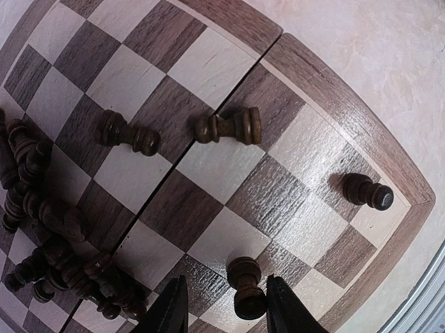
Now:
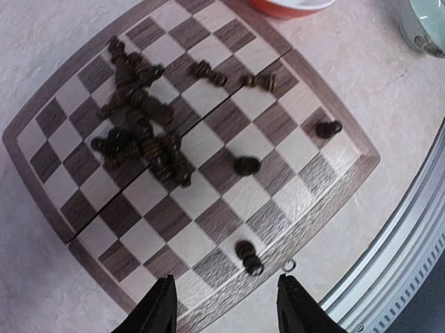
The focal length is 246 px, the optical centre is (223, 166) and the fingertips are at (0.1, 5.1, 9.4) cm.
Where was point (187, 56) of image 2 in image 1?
[87, 103]
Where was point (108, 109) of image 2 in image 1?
[10, 221]
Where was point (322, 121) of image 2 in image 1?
[351, 170]
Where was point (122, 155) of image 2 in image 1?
[49, 288]
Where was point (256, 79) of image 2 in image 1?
[217, 124]
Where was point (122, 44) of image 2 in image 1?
[1, 110]
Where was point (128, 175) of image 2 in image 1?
[70, 299]
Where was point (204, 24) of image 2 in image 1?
[106, 29]
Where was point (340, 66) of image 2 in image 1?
[365, 46]
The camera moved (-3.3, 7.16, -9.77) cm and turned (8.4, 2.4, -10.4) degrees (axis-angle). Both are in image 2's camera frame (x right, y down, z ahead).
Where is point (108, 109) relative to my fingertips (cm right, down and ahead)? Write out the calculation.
Same point in image 1: (10, 221)
Lens distortion: too large to triangulate
Depth by eye ≈ 19.1 cm
Right of the camera ≈ -9.8 cm
Down from the camera ≈ -4.9 cm
From the fingertips = (right, down, depth) - fingertips = (-9.8, -4.9, 19.1) - (0.1, 5.1, 9.4) = (-9.9, -10.0, 9.7) cm
Would the fingertips close on that exact spot? no
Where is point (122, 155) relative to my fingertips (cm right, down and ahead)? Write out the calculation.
Same point in image 1: (49, 288)
Lens distortion: too large to triangulate
Depth by eye ≈ 18.4 cm
Right of the camera ≈ -8.0 cm
Down from the camera ≈ -0.9 cm
From the fingertips = (right, down, depth) - fingertips = (-8.0, -0.9, 18.4) - (0.1, 5.1, 9.4) = (-8.1, -6.0, 9.0) cm
Would the fingertips close on that exact spot? no
